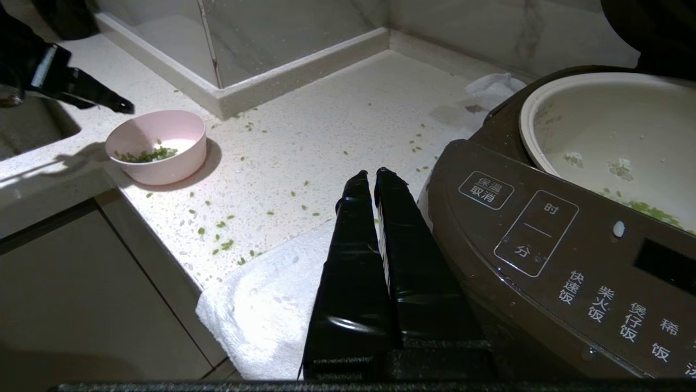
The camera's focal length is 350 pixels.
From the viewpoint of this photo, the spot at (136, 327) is 0.69 metres away.
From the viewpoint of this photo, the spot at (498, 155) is 0.18 metres away.
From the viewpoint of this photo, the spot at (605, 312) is 0.12 metres away.
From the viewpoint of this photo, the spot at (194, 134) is 0.50 metres away.
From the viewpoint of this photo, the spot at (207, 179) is 0.45 metres away.
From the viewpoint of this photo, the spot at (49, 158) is 0.48 metres away.
